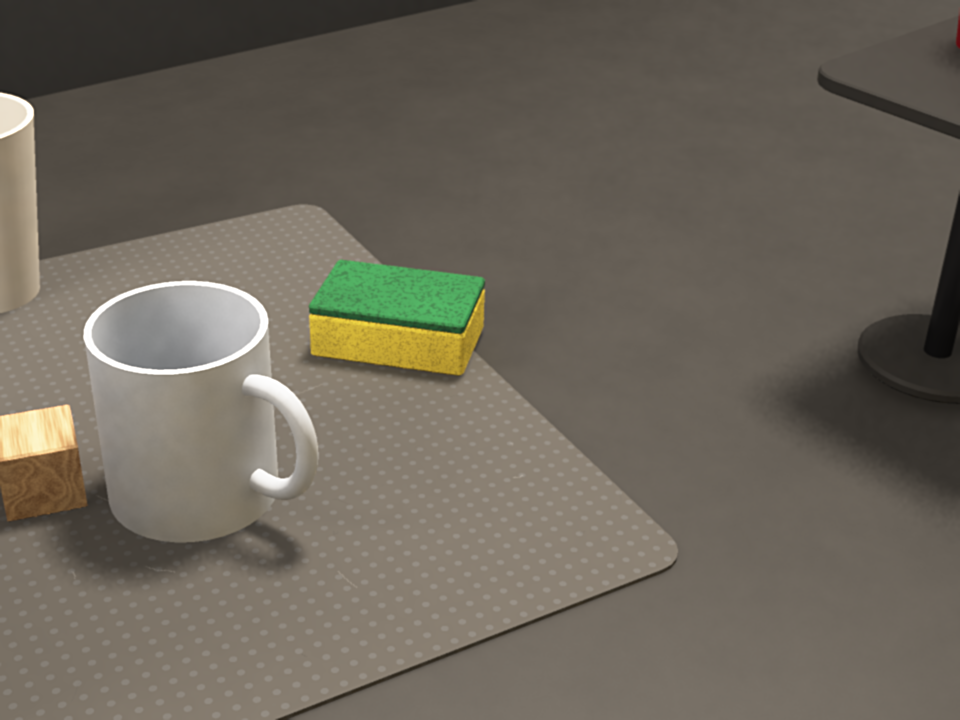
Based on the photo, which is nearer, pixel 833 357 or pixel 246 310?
pixel 246 310

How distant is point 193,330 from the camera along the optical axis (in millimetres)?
689

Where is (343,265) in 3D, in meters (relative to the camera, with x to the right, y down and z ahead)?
(-0.081, -0.056, 0.823)

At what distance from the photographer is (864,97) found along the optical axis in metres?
0.690

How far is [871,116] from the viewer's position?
113.7cm

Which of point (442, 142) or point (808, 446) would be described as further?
point (442, 142)

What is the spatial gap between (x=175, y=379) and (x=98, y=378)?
0.136 ft

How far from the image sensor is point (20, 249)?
2.691ft

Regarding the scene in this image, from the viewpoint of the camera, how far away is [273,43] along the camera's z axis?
132.9cm

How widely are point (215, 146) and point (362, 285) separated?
309 mm

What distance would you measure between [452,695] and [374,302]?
0.272 metres

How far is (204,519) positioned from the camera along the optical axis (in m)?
0.653

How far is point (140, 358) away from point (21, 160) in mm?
183

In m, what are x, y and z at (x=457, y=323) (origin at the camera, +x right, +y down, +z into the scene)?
(-0.012, -0.020, 0.769)

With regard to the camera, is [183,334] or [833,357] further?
[833,357]

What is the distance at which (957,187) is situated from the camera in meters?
1.023

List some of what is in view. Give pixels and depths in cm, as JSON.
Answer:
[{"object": "cube", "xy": [40, 463], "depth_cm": 65.6}, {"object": "mug", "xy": [191, 420], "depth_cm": 62.2}]

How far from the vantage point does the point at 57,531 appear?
0.663 m
